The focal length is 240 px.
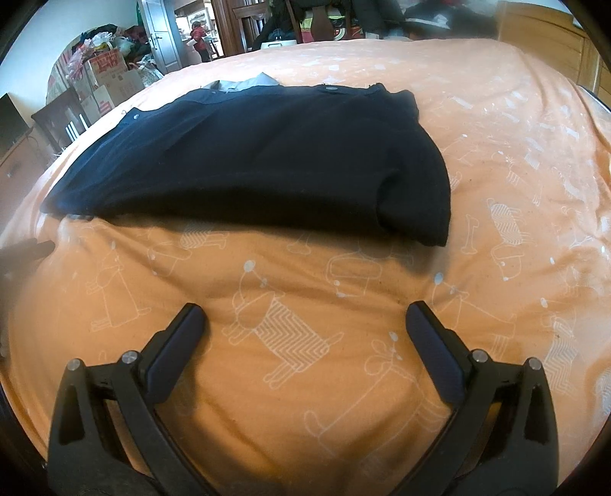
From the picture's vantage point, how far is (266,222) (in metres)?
0.14

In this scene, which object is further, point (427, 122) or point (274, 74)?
point (274, 74)

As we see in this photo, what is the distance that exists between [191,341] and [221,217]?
7.7 cm

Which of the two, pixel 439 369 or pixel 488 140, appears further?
pixel 488 140

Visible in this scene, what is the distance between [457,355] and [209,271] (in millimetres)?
126

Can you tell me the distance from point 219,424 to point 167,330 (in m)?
0.05

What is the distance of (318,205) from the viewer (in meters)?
0.12

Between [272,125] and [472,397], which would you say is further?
[272,125]

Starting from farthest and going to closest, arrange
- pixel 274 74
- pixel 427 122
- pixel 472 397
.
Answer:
pixel 274 74
pixel 427 122
pixel 472 397

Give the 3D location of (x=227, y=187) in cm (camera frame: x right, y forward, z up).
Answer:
(-4.4, 12.8, 3.4)

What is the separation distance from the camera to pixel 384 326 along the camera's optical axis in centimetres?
10.3

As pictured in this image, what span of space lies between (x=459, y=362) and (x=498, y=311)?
53 mm

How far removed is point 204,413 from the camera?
8.2 cm

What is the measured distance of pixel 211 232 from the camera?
13.7cm

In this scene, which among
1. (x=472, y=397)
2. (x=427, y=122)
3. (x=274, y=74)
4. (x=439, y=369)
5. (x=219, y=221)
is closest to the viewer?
(x=472, y=397)

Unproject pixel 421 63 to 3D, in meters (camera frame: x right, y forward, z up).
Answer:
(0.306, 0.418, 0.476)

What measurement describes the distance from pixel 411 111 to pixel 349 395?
279 millimetres

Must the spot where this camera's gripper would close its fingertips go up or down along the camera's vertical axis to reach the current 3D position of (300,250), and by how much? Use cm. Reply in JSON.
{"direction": "up", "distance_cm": 3.4}

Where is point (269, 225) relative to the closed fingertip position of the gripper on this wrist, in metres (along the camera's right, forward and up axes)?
(-0.021, 0.008, 0.048)

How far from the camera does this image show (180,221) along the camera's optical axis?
5.89 inches

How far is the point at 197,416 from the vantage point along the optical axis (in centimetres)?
8.0

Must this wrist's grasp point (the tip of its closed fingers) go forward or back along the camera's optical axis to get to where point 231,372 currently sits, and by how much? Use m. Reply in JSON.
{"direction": "back", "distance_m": 0.035}

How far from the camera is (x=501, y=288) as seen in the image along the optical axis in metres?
0.10

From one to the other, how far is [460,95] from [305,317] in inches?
16.66

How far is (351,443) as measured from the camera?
73mm

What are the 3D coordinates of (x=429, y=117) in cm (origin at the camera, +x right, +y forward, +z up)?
(15.2, 22.6, 15.6)

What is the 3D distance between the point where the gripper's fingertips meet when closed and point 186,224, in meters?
0.10
